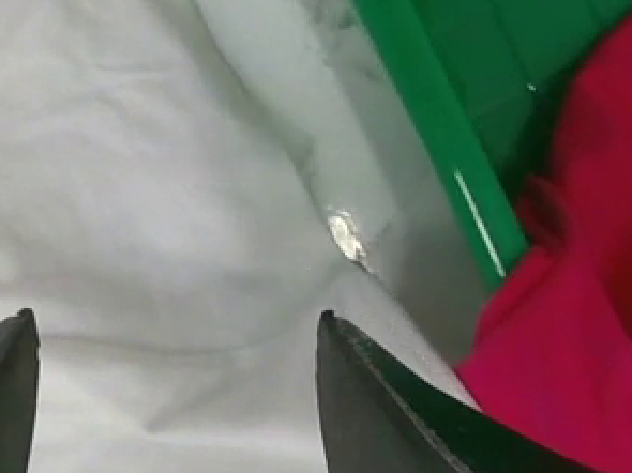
(1) Give me the depth of the point at x=382, y=388.
[1] 10.9cm
[2] 5.1cm
Solution: 1
(2) Can you tell how far the point at x=277, y=18 is from the camera?
[1] 25.2cm
[2] 49.4cm
[3] 12.8cm
Solution: 1
(3) Is the point at x=69, y=456 more distant from the camera than 15cm?
[1] No
[2] Yes
Solution: 2
(4) The point at x=290, y=165 is how far from the camera?
[1] 46.0cm
[2] 82.8cm
[3] 25.5cm
[4] 149.1cm
Solution: 3
(5) Camera distance of the point at x=93, y=135?
[1] 24.9cm
[2] 17.8cm
Solution: 1
(6) What's the distance to the point at x=575, y=208 from the camera position?
[1] 22.7cm
[2] 10.9cm
[3] 97.9cm
[4] 47.1cm
Solution: 1
(7) Compute the norm of the vector from the point at x=93, y=135 to the point at x=382, y=388.
[1] 31.0cm
[2] 16.8cm
[3] 9.1cm
Solution: 2
(8) Checking: how far is the point at x=108, y=290 from my camera right now?
[1] 52.5cm
[2] 225.7cm
[3] 108.9cm
[4] 25.3cm
Solution: 4
